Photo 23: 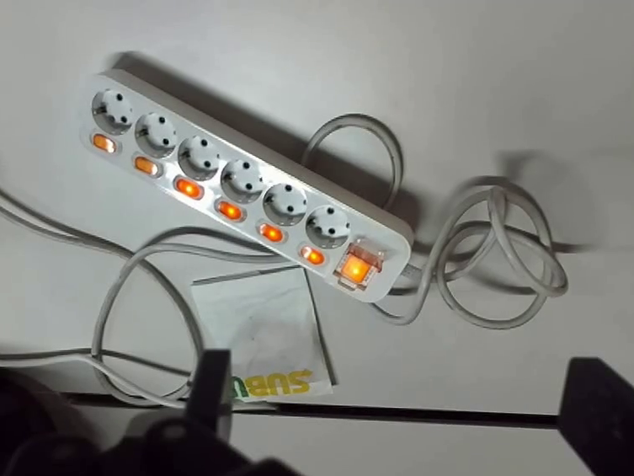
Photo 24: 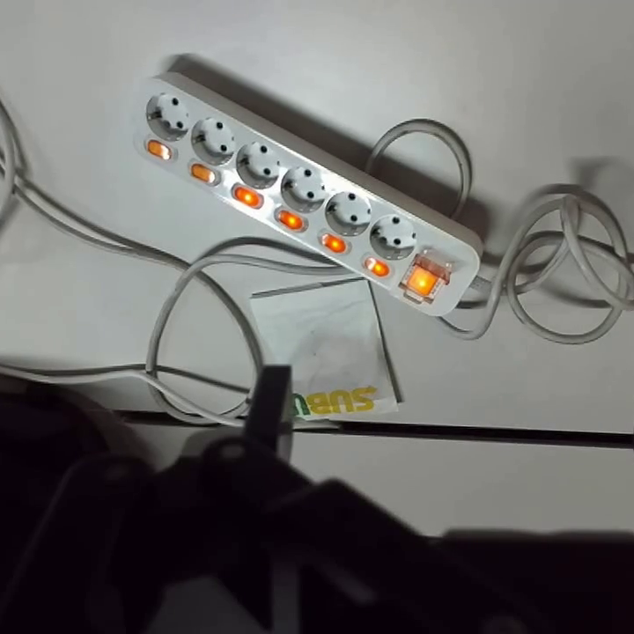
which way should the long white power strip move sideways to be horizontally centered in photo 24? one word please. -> right
